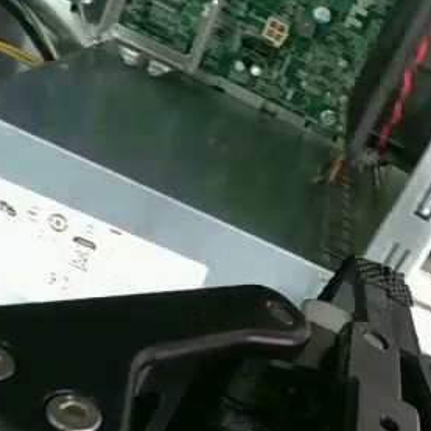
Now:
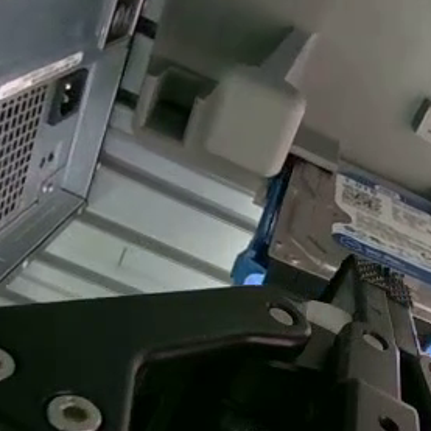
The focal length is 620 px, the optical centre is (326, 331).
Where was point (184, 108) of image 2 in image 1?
hidden
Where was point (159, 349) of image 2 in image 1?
on the gripper
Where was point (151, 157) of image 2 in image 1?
hidden
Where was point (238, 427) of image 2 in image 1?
on the gripper
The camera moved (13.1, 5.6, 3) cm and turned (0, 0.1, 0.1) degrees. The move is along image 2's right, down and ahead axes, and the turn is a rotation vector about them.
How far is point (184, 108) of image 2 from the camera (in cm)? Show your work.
Same point in image 1: hidden, so can't triangulate
Estimated depth: about 32.3 cm
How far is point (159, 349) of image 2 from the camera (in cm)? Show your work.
Same point in image 1: it moves with the camera, so can't triangulate
Estimated depth: about 9.0 cm
